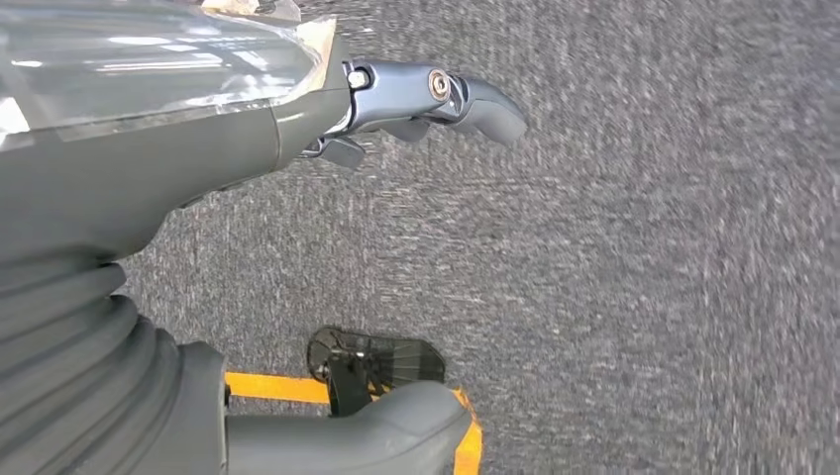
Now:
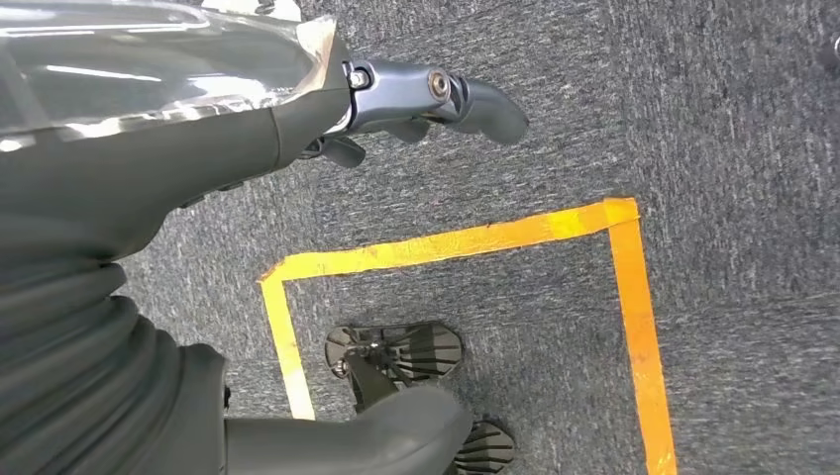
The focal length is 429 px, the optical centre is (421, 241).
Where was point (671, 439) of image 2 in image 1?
out of view
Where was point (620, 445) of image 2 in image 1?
out of view
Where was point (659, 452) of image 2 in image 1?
out of view
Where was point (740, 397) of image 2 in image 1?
out of view
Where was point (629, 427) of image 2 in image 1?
out of view
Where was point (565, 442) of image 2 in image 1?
out of view
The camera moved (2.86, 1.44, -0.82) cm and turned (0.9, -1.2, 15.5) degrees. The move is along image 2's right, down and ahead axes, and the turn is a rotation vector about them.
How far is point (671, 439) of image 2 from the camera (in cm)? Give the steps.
Match in image 1: out of view, so can't triangulate
Depth ≈ 51.6 cm
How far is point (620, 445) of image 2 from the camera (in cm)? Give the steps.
Match in image 1: out of view, so can't triangulate
Depth ≈ 52.5 cm
